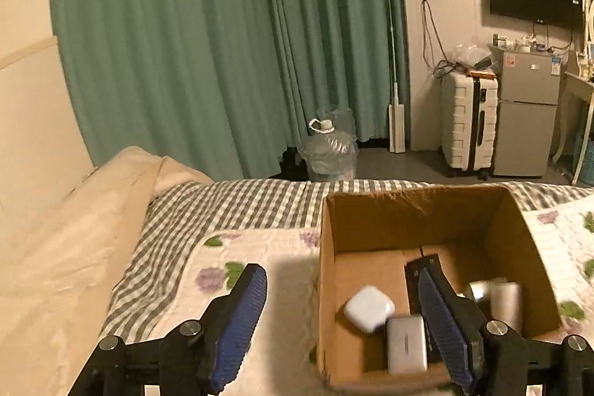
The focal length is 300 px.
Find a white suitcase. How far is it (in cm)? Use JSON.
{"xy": [468, 118], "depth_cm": 153.2}
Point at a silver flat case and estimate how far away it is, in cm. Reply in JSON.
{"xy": [405, 343], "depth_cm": 26.0}
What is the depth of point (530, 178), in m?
1.669
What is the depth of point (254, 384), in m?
0.252
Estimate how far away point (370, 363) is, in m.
0.278
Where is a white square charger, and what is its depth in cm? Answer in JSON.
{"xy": [368, 308], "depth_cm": 30.5}
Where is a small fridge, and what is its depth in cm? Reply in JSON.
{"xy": [526, 115], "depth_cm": 145.3}
